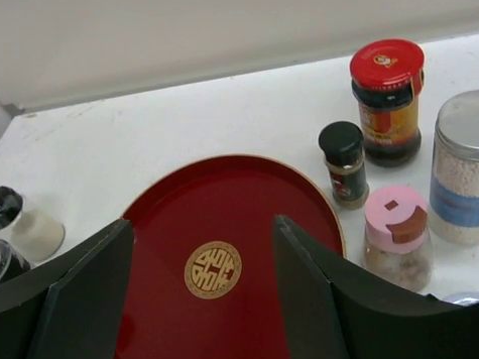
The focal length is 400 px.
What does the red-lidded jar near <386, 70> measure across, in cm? 5.5 centimetres
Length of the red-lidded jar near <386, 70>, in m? 0.140 metres
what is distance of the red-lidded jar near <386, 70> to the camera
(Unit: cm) 36.8 centimetres
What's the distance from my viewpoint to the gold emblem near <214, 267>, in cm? 45.9 centimetres
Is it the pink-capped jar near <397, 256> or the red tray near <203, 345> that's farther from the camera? the red tray
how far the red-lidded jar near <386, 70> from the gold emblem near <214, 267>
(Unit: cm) 27.6 centimetres
